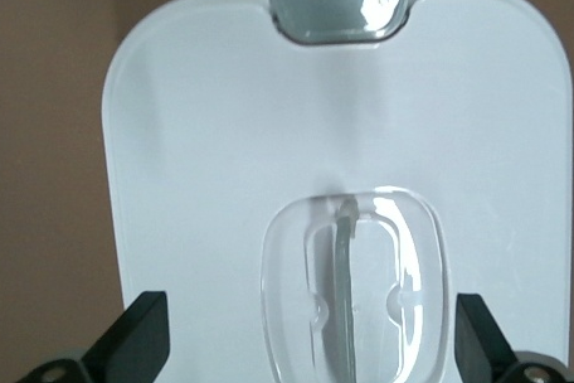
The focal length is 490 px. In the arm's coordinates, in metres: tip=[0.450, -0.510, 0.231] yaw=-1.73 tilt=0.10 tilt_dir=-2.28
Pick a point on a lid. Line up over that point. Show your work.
Lid: pixel (317, 180)
Where the gripper would land: (307, 235)
Error right in the image ≈ 0.006 m
Error up in the image ≈ 0.028 m
Image right, in the arm's axes = (cos(yaw), sin(yaw)) = (cos(-1.73), sin(-1.73)) = (-0.159, -0.987)
Image up, in the arm's axes = (-sin(yaw), cos(yaw)) = (0.987, -0.159)
Move = error right × image right + error up × image up = 0.006 × (-0.159, -0.987) + 0.028 × (0.987, -0.159) = (0.027, -0.010) m
New position = tip + move = (0.450, -0.510) + (0.027, -0.010) = (0.477, -0.520) m
Length of the move = √(0.027² + (-0.010)²) = 0.029 m
Lined up before moving (within 0.02 m)? 0.029 ≥ 0.02, so no
